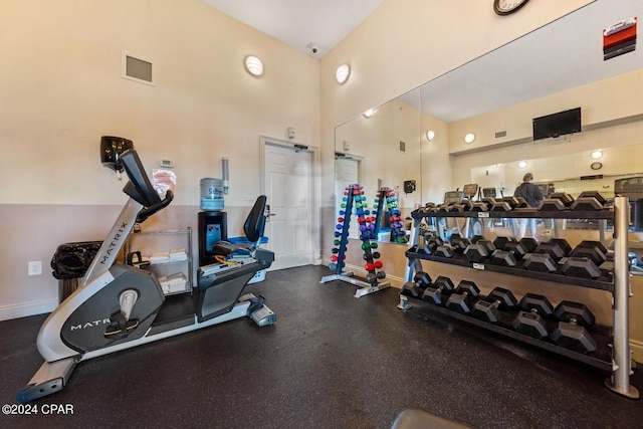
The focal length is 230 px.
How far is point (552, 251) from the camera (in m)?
1.679
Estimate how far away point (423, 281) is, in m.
2.320
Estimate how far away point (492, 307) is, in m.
1.866
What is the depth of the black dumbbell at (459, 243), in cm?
214.3
